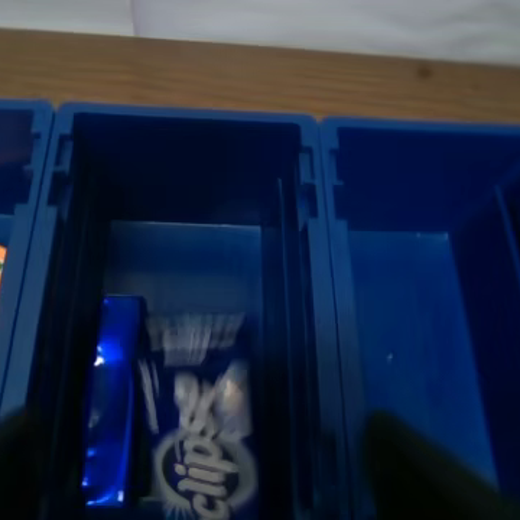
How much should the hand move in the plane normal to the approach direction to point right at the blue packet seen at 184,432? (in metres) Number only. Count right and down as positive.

[-0.012, 0.073]

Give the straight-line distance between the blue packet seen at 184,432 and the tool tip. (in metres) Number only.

0.095

